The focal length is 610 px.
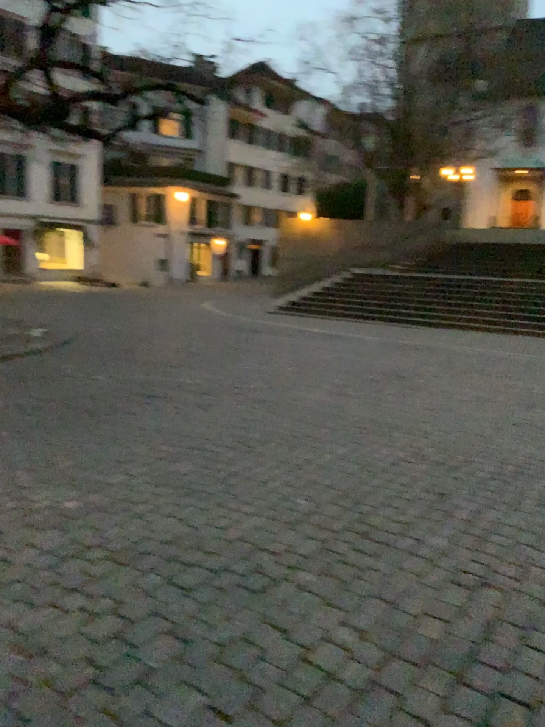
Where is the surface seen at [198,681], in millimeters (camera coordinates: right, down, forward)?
(-238, 1069, 1990)

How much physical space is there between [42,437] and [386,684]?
3.40 meters

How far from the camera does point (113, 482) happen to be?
3.77 m

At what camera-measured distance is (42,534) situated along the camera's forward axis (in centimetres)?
301

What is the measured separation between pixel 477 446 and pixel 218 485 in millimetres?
2224

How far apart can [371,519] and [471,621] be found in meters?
1.01

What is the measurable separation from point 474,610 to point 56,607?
5.48 ft

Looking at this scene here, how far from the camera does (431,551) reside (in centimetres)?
299

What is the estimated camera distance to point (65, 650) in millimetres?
2121

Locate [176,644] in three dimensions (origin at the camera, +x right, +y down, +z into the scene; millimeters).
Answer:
(-341, 1034, 2170)

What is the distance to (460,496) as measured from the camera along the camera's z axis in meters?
3.75

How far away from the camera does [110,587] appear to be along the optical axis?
252 centimetres

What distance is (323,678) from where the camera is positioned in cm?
203

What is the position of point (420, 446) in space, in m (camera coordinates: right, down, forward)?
(1.18, 0.72, 4.80)

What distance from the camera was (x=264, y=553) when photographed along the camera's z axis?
2904 millimetres

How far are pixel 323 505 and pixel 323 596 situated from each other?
1.02m

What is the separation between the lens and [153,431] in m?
4.93
